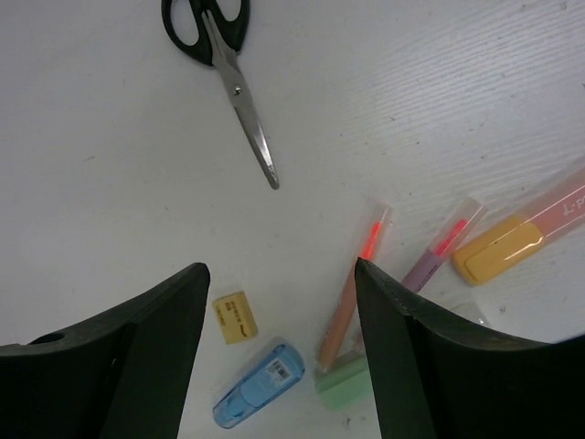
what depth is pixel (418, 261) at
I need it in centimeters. About 22.3 centimeters from the camera.
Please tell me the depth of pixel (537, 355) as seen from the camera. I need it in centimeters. The depth is 4.1 centimeters.
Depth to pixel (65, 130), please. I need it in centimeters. I'd estimate 29.3 centimeters.
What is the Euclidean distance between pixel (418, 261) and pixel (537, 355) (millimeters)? approx 189 millimeters
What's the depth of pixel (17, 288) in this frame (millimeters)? Its depth is about 327 millimeters.
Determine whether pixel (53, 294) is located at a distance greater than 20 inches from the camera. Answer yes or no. No
